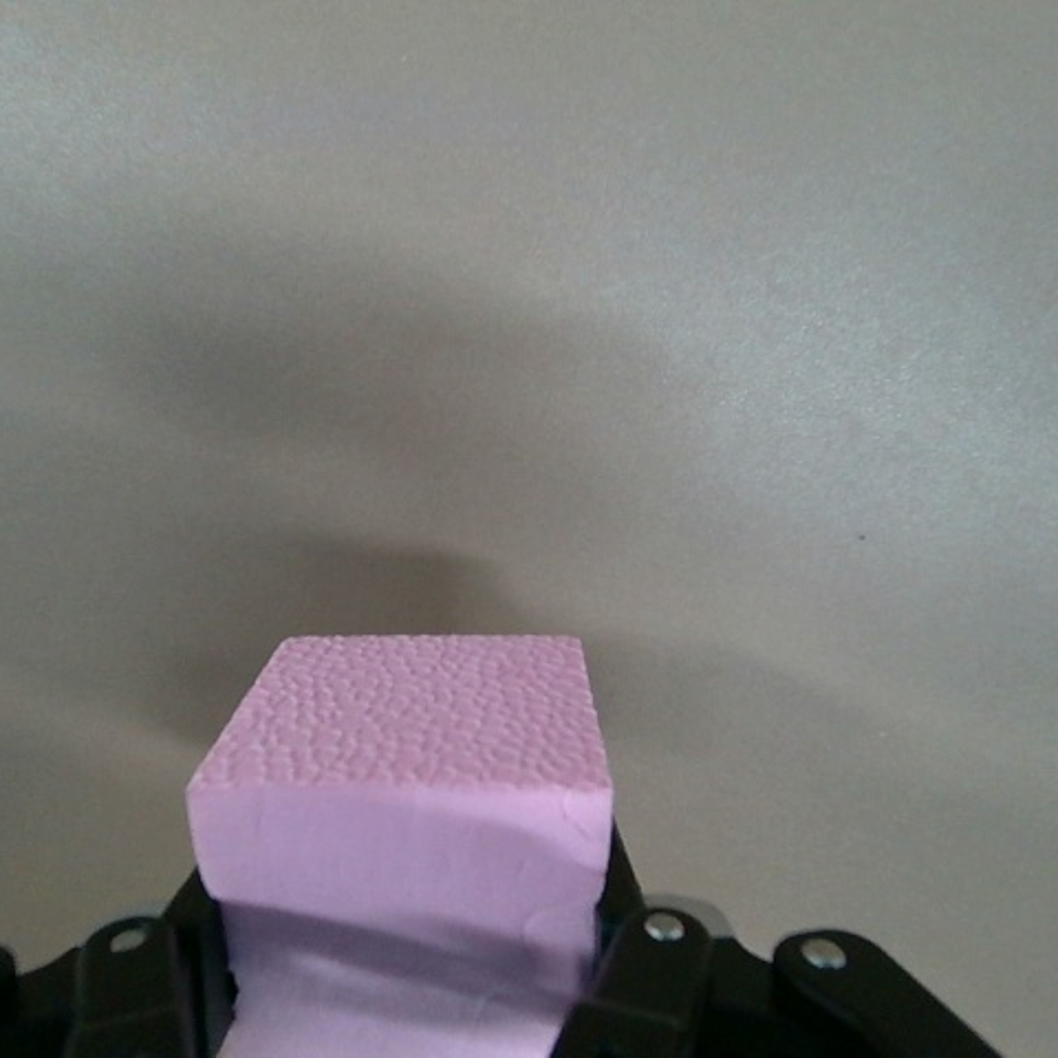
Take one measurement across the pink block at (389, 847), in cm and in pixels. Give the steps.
Actual size ~ 5.8 cm
Opposite edges: (195, 847), (607, 847)
Apparent size = 607 - 195 = 412 px
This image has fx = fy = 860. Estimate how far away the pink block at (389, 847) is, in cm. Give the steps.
Depth = focal length * actual size / apparent size = 860 * 5.8 / 412 = 12.1 cm
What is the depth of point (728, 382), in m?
0.214
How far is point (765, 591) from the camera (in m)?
0.225
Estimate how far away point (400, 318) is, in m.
0.219
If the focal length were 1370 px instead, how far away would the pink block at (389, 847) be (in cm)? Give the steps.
Depth = focal length * actual size / apparent size = 1370 * 5.8 / 412 = 19.3 cm
